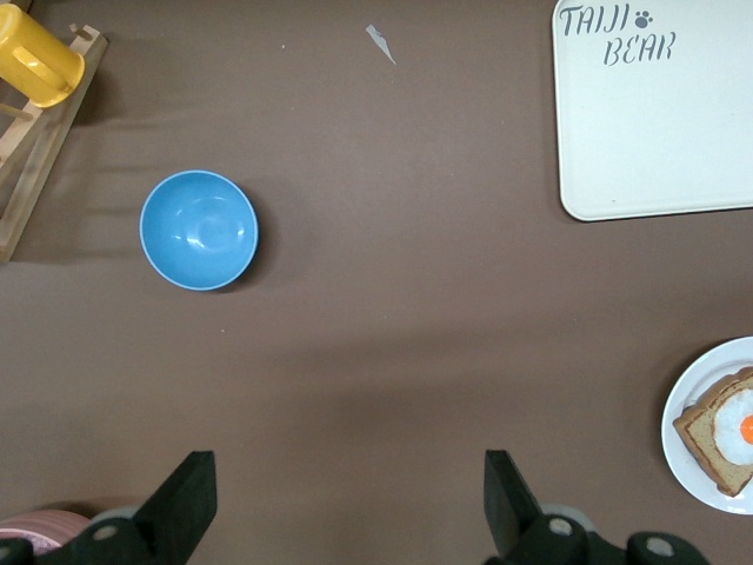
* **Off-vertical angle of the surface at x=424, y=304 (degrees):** 90 deg
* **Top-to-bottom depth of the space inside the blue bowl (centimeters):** 4 centimeters
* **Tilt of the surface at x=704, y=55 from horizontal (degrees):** 0 deg
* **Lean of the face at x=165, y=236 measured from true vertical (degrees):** 42 deg
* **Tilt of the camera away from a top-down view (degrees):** 6 deg
